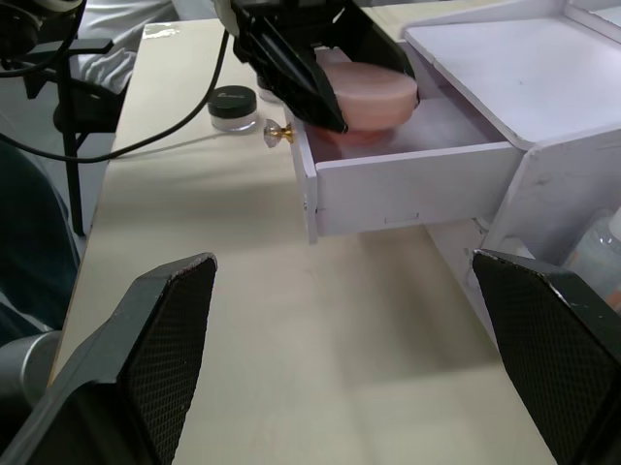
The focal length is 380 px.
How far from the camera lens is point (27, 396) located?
1.002 ft

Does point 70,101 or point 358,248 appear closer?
point 358,248

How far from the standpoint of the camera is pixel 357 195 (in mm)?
182

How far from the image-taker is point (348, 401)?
8.16 inches

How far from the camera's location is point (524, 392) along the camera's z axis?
3.10 inches

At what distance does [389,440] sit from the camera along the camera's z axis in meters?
0.194

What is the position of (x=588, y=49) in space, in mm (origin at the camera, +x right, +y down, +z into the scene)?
(179, -117, 241)

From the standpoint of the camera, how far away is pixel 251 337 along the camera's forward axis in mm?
235

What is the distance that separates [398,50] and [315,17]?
0.054m

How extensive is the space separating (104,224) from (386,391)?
0.817 ft

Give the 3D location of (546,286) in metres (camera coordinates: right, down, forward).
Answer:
(0.044, 0.010, 0.070)

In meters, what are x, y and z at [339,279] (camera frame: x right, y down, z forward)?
(0.020, 0.034, 0.264)

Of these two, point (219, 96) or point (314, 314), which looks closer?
point (314, 314)

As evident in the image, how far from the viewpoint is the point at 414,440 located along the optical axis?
0.193m

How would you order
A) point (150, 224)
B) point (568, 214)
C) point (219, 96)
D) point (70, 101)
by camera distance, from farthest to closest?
1. point (70, 101)
2. point (219, 96)
3. point (150, 224)
4. point (568, 214)

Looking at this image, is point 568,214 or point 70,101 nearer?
point 568,214

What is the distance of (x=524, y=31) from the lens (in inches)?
10.48

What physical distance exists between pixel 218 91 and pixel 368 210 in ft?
0.931

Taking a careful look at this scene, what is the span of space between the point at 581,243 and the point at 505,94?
0.283 feet

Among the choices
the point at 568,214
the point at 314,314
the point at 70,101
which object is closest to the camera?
the point at 568,214

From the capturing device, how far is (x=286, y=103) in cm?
21.0

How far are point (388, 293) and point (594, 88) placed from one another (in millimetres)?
164

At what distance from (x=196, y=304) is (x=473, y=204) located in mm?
166
